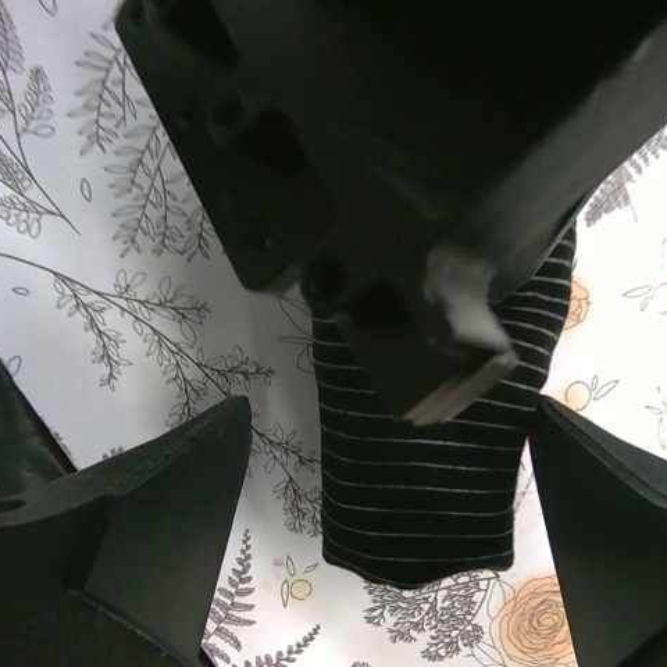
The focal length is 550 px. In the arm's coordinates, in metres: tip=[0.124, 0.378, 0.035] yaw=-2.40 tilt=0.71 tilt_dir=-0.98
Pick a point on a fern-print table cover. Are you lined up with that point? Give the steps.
Fern-print table cover: pixel (89, 267)
Spot straight below the gripper: (388, 409)
Offset right in the picture ≈ -0.082 m
Offset up in the picture ≈ 0.038 m
Picture right, in the arm's axes = (cos(yaw), sin(yaw)) = (cos(-2.40), sin(-2.40)) = (-0.737, -0.675)
Picture up, in the arm's axes = (-sin(yaw), cos(yaw)) = (0.675, -0.737)
Move = offset right × picture right + offset up × picture up = -0.082 × (-0.737, -0.675) + 0.038 × (0.675, -0.737) = (0.086, 0.027) m
Target = tip + move = (0.124, 0.378) + (0.086, 0.027) = (0.210, 0.405) m
Length of the move = √(0.086² + 0.027²) = 0.090 m
Lined up (within 0.02 m)? 0.090 ≥ 0.02, so no
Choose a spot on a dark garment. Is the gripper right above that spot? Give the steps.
Dark garment: pixel (416, 496)
Spot straight below the gripper: (388, 409)
Offset right in the picture ≈ 0.003 m
Offset up in the picture ≈ -0.009 m
Picture right, in the arm's axes = (cos(yaw), sin(yaw)) = (cos(-2.40), sin(-2.40)) = (-0.737, -0.675)
Picture up, in the arm's axes = (-sin(yaw), cos(yaw)) = (0.675, -0.737)
Move = offset right × picture right + offset up × picture up = 0.003 × (-0.737, -0.675) + (-0.009) × (0.675, -0.737) = (-0.008, 0.005) m
Target = tip + move = (0.124, 0.378) + (-0.008, 0.005) = (0.116, 0.383) m
Length of the move = √((-0.008)² + 0.005²) = 0.009 m
Lined up (within 0.02 m)? 0.009 < 0.02, so yes
